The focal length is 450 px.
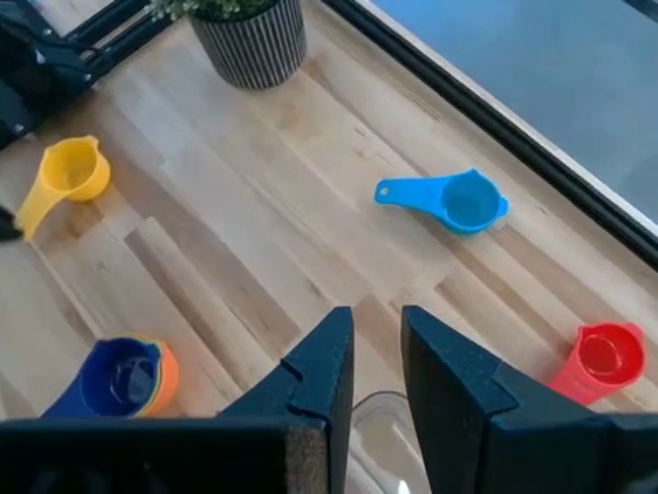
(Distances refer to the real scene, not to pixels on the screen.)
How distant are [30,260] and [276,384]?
59.0 centimetres

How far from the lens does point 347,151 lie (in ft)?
1.783

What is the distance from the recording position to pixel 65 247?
0.541 metres

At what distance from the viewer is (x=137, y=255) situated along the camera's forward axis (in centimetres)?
52.8

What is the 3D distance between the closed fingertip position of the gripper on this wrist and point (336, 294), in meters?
0.383

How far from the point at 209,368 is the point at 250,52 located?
14.09 inches

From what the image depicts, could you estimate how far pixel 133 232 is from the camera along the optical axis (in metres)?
0.538

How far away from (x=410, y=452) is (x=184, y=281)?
0.998 ft

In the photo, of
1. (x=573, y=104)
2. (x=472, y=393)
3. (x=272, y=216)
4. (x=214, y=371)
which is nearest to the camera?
(x=472, y=393)

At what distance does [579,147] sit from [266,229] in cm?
130.3

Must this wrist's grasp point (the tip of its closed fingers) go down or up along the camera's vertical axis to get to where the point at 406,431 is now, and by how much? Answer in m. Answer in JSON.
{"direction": "down", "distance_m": 0.165}

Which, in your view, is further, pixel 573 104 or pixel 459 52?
pixel 459 52

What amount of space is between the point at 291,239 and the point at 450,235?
18.1cm

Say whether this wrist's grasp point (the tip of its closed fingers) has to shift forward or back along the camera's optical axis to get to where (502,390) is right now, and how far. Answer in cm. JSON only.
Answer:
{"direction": "back", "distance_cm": 4.5}

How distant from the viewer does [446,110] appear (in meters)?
0.547

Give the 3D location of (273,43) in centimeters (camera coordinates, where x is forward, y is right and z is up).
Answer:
(51.4, -6.4, 23.5)

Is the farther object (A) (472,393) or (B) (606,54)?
(B) (606,54)

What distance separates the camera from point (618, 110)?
1.457 meters

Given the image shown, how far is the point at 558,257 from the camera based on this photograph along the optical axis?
0.477 meters

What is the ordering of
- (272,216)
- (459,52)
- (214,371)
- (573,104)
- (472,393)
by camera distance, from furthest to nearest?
(459,52) > (573,104) > (272,216) > (214,371) > (472,393)

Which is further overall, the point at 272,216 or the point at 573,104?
the point at 573,104

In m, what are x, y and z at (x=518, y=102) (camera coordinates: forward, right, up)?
(1.498, 0.648, 0.493)

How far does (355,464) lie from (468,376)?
41.5 centimetres

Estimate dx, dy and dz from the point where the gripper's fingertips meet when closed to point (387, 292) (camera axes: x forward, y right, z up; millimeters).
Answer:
(376, 51, -31)

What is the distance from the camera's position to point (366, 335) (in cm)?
47.3

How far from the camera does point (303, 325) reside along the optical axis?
48.3 cm

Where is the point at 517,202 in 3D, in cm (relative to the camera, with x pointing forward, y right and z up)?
(50.1, 21.5, 5.1)
